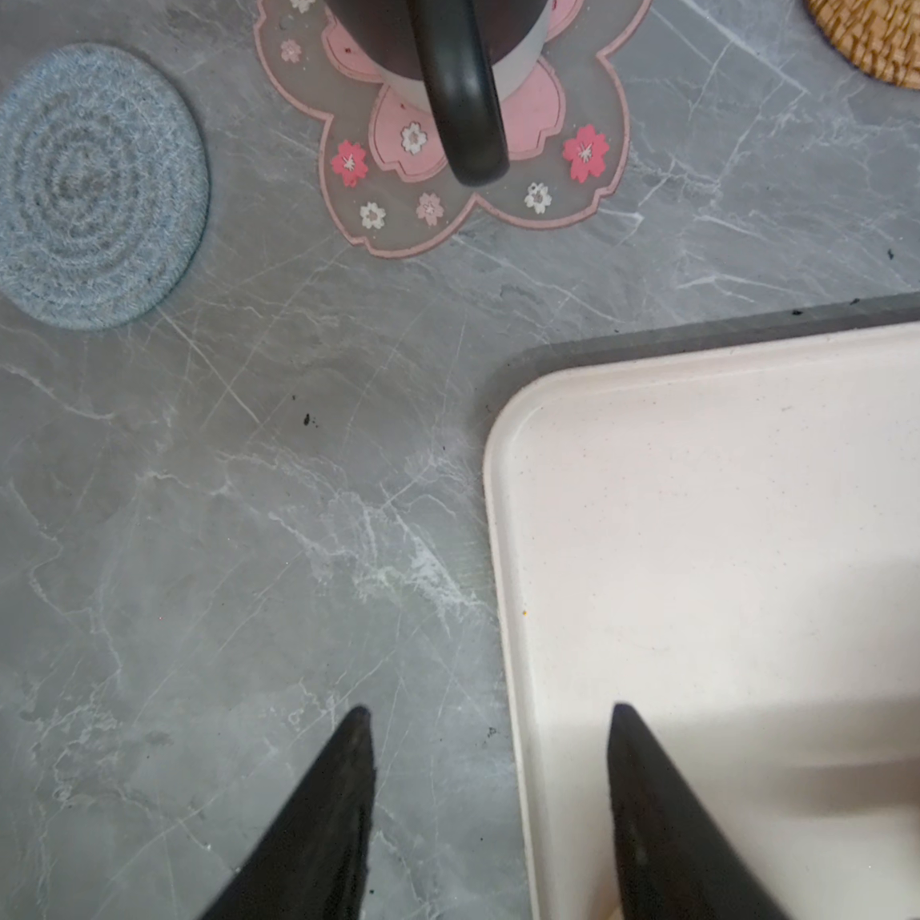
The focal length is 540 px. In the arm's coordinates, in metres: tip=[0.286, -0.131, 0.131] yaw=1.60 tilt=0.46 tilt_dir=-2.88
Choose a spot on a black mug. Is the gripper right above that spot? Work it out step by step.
Black mug: pixel (443, 21)
Where the gripper would land: (518, 564)
Gap right in the image ≈ -0.011 m
Gap up in the image ≈ 0.133 m
Image right, in the arm's axes = (cos(yaw), sin(yaw)) = (cos(1.60), sin(1.60)) = (-0.029, 1.000)
Image up, in the arm's axes = (-sin(yaw), cos(yaw)) = (-1.000, -0.029)
Move = gap right × image right + gap up × image up = -0.011 × (-0.029, 1.000) + 0.133 × (-1.000, -0.029) = (-0.133, -0.015) m
Target = tip + move = (0.286, -0.131) + (-0.133, -0.015) = (0.153, -0.146) m
Length of the move = √((-0.133)² + (-0.015)²) = 0.134 m
Lined up (within 0.02 m)? 0.134 ≥ 0.02, so no
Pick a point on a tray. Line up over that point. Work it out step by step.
Tray: pixel (875, 548)
Where the gripper would land: (518, 564)
Gap right in the image ≈ 0.130 m
Gap up in the image ≈ 0.009 m
Image right, in the arm's axes = (cos(yaw), sin(yaw)) = (cos(1.60), sin(1.60)) = (-0.029, 1.000)
Image up, in the arm's axes = (-sin(yaw), cos(yaw)) = (-1.000, -0.029)
Move = gap right × image right + gap up × image up = 0.130 × (-0.029, 1.000) + 0.009 × (-1.000, -0.029) = (-0.013, 0.130) m
Target = tip + move = (0.286, -0.131) + (-0.013, 0.130) = (0.273, -0.001) m
Length of the move = √((-0.013)² + 0.130²) = 0.131 m
Lined up before the move (within 0.02 m)? 0.131 ≥ 0.02, so no
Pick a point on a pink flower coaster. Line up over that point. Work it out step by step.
Pink flower coaster: pixel (395, 197)
Where the gripper would land: (518, 564)
Gap right in the image ≈ -0.047 m
Gap up in the image ≈ 0.134 m
Image right, in the arm's axes = (cos(yaw), sin(yaw)) = (cos(1.60), sin(1.60)) = (-0.029, 1.000)
Image up, in the arm's axes = (-sin(yaw), cos(yaw)) = (-1.000, -0.029)
Move = gap right × image right + gap up × image up = -0.047 × (-0.029, 1.000) + 0.134 × (-1.000, -0.029) = (-0.133, -0.051) m
Target = tip + move = (0.286, -0.131) + (-0.133, -0.051) = (0.153, -0.182) m
Length of the move = √((-0.133)² + (-0.051)²) = 0.142 m
Lined up before the move (within 0.02 m)? 0.142 ≥ 0.02, so no
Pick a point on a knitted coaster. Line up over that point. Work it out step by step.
Knitted coaster: pixel (90, 184)
Where the gripper would land: (518, 564)
Gap right in the image ≈ -0.175 m
Gap up in the image ≈ 0.143 m
Image right, in the arm's axes = (cos(yaw), sin(yaw)) = (cos(1.60), sin(1.60)) = (-0.029, 1.000)
Image up, in the arm's axes = (-sin(yaw), cos(yaw)) = (-1.000, -0.029)
Move = gap right × image right + gap up × image up = -0.175 × (-0.029, 1.000) + 0.143 × (-1.000, -0.029) = (-0.138, -0.179) m
Target = tip + move = (0.286, -0.131) + (-0.138, -0.179) = (0.148, -0.310) m
Length of the move = √((-0.138)² + (-0.179)²) = 0.226 m
Lined up before the move (within 0.02 m)? 0.226 ≥ 0.02, so no
